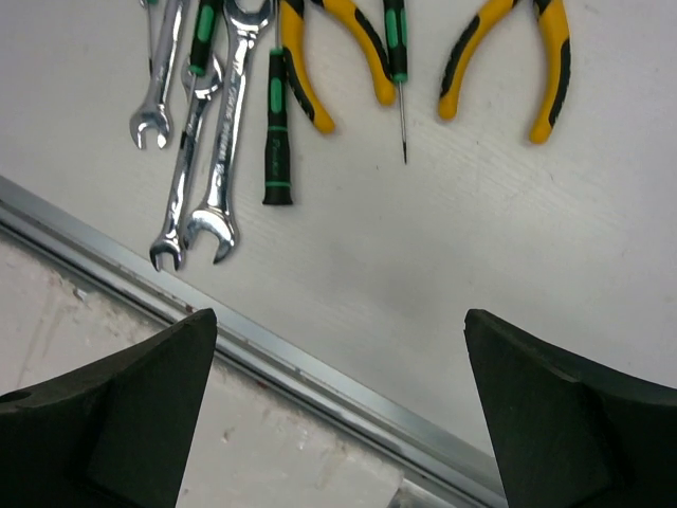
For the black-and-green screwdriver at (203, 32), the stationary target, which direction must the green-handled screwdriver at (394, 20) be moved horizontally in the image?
left

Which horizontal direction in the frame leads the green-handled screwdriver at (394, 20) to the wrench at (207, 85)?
left

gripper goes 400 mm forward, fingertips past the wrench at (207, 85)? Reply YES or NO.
YES

